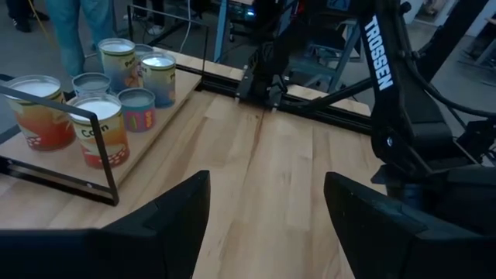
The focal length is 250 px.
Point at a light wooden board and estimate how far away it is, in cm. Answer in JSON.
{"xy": [63, 161], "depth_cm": 39.5}
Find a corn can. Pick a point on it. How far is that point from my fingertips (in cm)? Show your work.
Where the fingertips would meet: pixel (272, 185), depth ≈ 11.0 cm
Corn can: pixel (157, 61), depth ≈ 49.1 cm
Forward = object depth − fingertip depth = 49.1 − 11.0 = 38.1 cm
Right of the fingertips ≈ -19.1 cm
Down from the fingertips ≈ -17.7 cm
Straight-line distance = √(forward² + right² + down²) = √(38.1² + (-19.1)² + (-17.7)²) = 46.1 cm
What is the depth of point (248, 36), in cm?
349.9
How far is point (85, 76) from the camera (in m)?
0.484
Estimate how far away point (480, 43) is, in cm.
459.0
